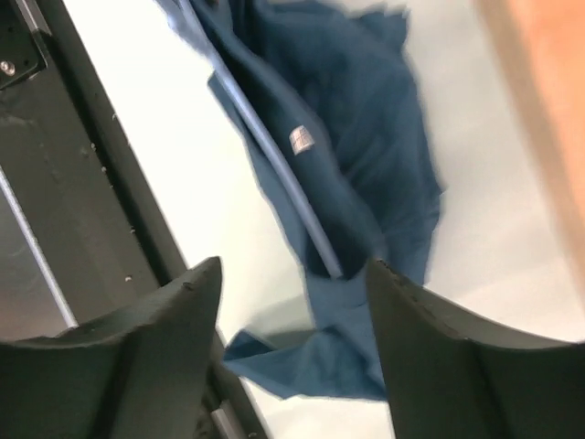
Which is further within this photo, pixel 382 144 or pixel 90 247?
pixel 90 247

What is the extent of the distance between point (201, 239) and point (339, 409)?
25.1cm

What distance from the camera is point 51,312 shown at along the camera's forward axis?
1.422 ft

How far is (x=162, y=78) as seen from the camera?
15.55 inches

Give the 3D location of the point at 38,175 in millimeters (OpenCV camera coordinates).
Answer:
(-305, -55, 418)

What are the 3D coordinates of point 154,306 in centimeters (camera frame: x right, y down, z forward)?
(-3.7, 2.2, 9.1)

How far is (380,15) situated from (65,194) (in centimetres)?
39.6

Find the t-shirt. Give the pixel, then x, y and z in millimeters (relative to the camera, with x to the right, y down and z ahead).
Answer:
(366, 155), at (63, -60, 326)

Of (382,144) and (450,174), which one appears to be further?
(450,174)

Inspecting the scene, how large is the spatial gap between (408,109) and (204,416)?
0.403 m

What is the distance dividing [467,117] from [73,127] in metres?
0.436

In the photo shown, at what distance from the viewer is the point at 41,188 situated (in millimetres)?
419

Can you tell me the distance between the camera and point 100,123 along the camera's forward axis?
41.4 cm

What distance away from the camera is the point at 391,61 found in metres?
0.311

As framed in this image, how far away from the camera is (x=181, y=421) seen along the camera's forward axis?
0.310ft

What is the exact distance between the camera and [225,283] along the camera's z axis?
0.410m

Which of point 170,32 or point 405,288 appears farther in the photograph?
point 170,32

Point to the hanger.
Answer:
(274, 155)

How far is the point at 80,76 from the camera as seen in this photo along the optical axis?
0.412 m
